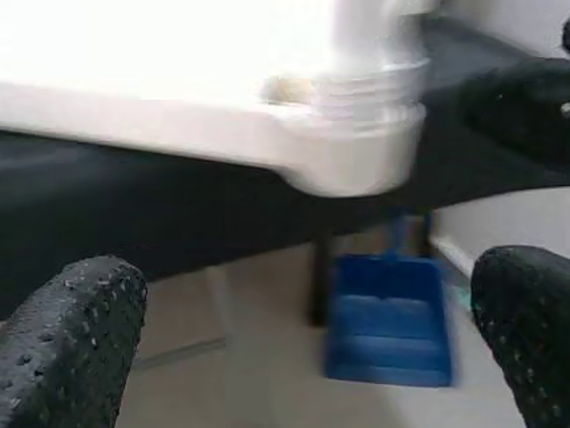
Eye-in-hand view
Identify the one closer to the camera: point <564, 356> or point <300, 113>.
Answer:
Point <564, 356>.
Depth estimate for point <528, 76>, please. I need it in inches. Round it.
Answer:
About 6 in.
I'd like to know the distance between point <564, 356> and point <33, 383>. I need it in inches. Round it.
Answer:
About 3 in.
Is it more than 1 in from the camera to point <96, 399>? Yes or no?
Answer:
Yes.
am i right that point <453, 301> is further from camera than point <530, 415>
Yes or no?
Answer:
Yes.
